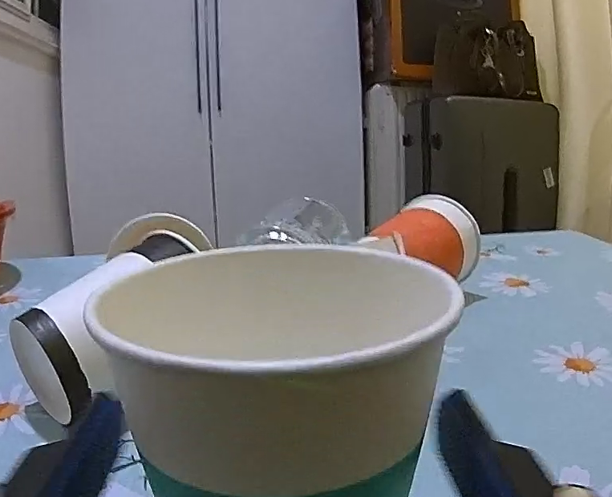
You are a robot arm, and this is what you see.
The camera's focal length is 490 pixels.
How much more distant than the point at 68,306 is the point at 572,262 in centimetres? 25.0 cm.
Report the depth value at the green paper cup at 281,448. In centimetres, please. 7.0 cm.
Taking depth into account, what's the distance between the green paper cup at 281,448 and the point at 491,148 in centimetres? 123.4 cm.
